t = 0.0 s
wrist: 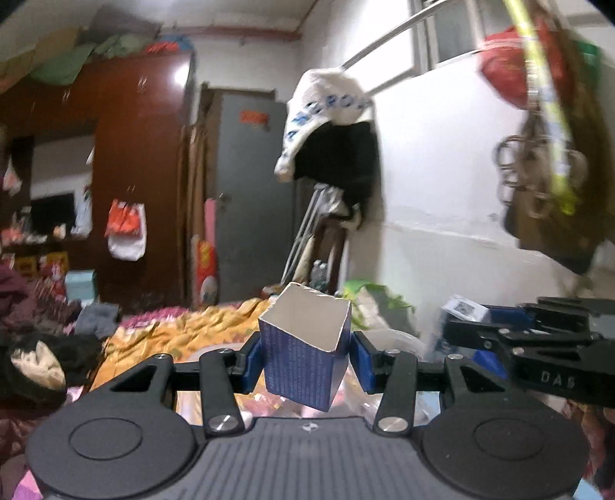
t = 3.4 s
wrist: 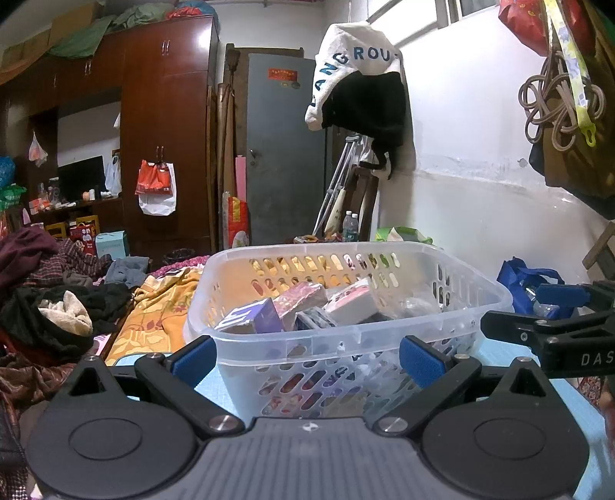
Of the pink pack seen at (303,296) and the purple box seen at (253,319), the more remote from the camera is the pink pack.
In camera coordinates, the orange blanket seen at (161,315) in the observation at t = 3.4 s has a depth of 0.91 metres.
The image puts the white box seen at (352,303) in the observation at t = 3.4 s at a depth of 0.26 metres.
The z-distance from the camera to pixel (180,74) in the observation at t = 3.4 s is 1.74 metres.
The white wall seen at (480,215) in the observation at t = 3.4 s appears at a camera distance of 0.85 metres.
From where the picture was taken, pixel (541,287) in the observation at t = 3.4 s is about 0.20 metres away.
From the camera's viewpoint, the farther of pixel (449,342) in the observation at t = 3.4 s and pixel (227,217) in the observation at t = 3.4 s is pixel (227,217) in the observation at t = 3.4 s.
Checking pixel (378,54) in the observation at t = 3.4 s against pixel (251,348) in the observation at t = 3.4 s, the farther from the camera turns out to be pixel (378,54) in the observation at t = 3.4 s.
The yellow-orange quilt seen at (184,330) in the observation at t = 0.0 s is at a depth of 1.10 metres.
